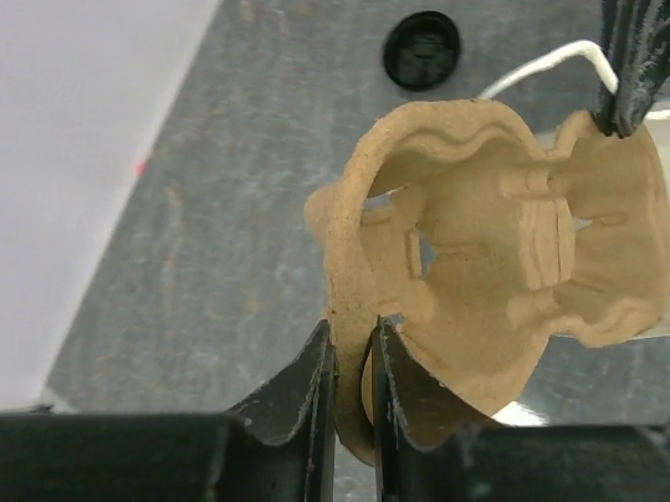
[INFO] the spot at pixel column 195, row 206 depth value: 66.5 cm
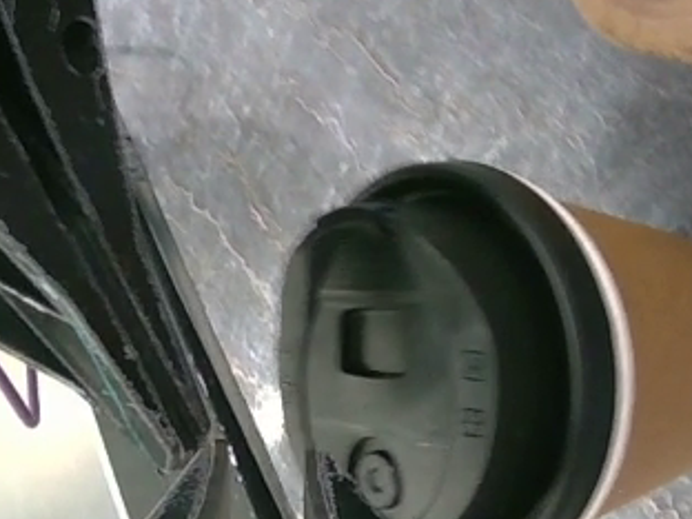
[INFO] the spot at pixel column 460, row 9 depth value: 31.3 cm
